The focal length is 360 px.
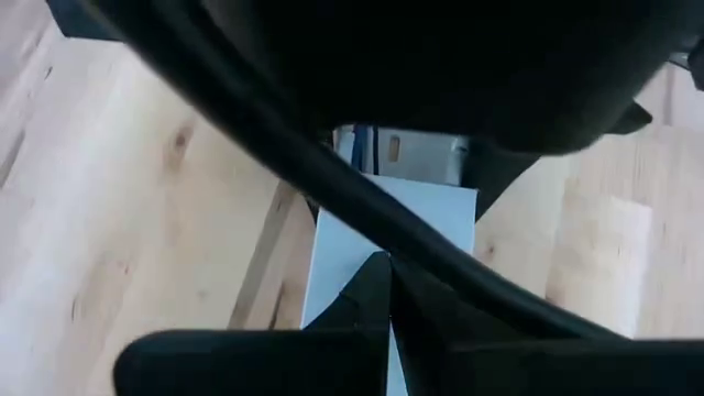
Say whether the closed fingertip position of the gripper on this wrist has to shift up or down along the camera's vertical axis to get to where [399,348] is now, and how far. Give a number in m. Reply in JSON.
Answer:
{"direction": "down", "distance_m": 0.020}

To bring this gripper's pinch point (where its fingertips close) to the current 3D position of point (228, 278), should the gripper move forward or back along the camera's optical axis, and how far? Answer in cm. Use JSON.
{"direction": "forward", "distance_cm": 3.6}

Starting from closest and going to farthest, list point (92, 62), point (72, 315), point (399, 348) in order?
1. point (399, 348)
2. point (72, 315)
3. point (92, 62)

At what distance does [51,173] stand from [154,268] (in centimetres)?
6.2

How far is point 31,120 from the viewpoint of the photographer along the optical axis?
154 mm

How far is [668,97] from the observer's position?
17.1 centimetres

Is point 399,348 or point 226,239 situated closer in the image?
point 399,348

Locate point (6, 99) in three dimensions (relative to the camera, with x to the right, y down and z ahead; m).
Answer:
(-0.153, -0.044, 0.155)

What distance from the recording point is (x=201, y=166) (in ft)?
0.504

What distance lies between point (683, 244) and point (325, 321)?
180 mm

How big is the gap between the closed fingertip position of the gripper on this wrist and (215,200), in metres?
0.083

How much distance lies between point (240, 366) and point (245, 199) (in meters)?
0.122

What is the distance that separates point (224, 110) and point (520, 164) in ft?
0.333

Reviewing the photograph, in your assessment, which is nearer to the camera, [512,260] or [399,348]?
[399,348]

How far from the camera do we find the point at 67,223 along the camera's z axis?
14.6 cm

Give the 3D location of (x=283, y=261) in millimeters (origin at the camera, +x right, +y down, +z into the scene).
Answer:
(-29, 26, 148)

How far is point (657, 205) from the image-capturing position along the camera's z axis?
16.0 cm

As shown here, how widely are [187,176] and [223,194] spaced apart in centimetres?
1.8

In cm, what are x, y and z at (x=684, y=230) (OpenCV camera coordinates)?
(14.9, 1.4, 15.9)

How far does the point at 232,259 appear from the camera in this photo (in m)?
0.147

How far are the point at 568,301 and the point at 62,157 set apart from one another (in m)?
0.225

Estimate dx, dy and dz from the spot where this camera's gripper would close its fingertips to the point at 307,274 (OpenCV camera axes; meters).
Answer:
(-0.030, 0.013, 0.038)

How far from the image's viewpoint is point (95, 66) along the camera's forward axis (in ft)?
0.525

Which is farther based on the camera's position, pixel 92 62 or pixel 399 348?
pixel 92 62

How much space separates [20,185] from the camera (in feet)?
0.488

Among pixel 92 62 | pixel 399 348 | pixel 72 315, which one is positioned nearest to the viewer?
pixel 399 348

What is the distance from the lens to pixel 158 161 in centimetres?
15.3
